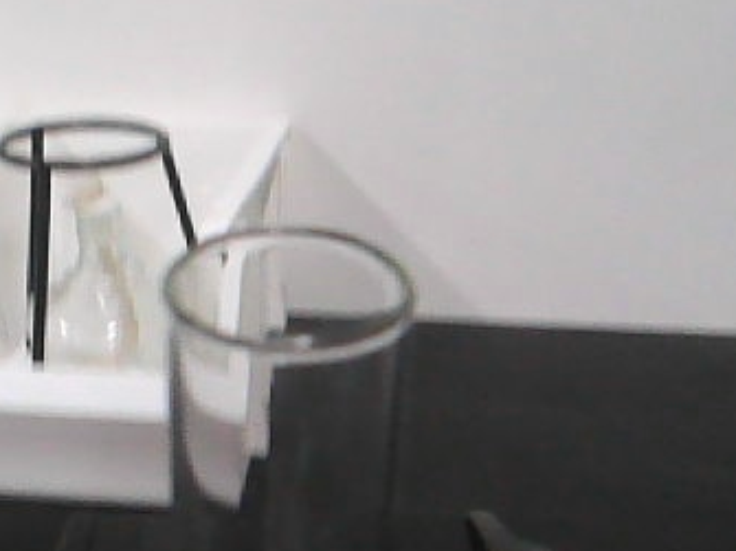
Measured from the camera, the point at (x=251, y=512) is 9.8cm away.
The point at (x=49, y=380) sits 41.8cm from the camera.
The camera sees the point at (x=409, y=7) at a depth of 58.5cm.
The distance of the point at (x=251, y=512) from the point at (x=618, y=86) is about 53.0cm.
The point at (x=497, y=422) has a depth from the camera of 52.8cm.
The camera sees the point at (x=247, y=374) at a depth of 9.7cm.
